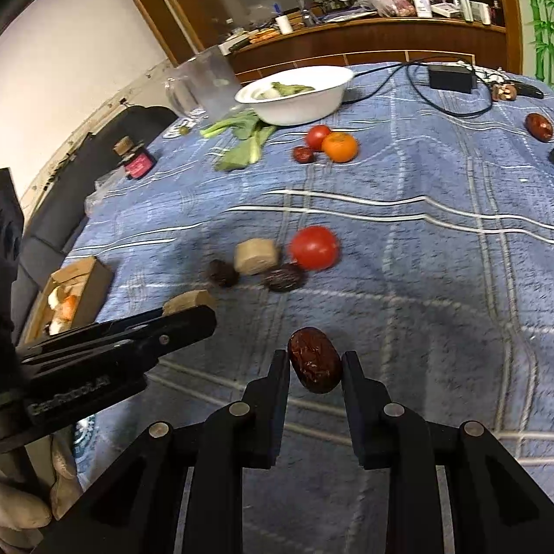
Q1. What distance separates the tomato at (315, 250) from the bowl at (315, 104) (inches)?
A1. Close to 8.2 in.

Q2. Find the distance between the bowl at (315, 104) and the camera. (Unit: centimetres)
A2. It's about 25.6 cm away.

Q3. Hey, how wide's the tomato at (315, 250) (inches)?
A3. Looks like 1.2 in.

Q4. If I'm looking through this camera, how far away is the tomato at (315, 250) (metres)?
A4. About 0.166 m from the camera.

